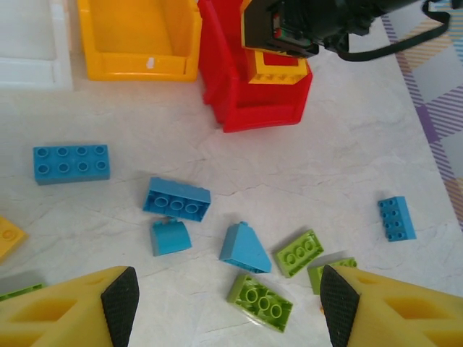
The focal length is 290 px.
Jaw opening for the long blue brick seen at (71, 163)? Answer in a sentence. The long blue brick seen at (71, 163) measures 3.4 cm across.
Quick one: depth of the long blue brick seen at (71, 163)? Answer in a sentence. The distance between the lens and the long blue brick seen at (71, 163) is 26.4 cm.
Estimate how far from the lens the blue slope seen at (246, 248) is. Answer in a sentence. The estimated depth of the blue slope seen at (246, 248) from the camera is 29.5 cm.
